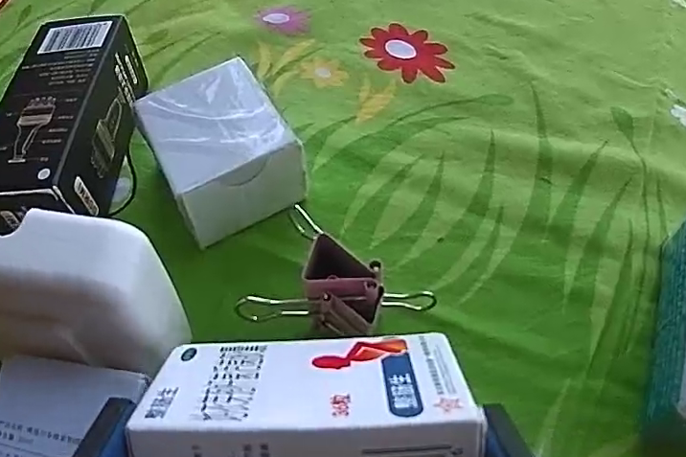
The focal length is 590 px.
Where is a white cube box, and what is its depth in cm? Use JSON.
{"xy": [222, 147], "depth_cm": 17.2}
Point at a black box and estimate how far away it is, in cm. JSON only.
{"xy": [59, 118], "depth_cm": 17.7}
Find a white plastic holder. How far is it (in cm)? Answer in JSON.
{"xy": [50, 290], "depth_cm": 12.7}
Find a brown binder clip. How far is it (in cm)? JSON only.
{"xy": [347, 290], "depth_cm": 15.3}
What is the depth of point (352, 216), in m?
0.197
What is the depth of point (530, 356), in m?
0.168
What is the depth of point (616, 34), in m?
0.235
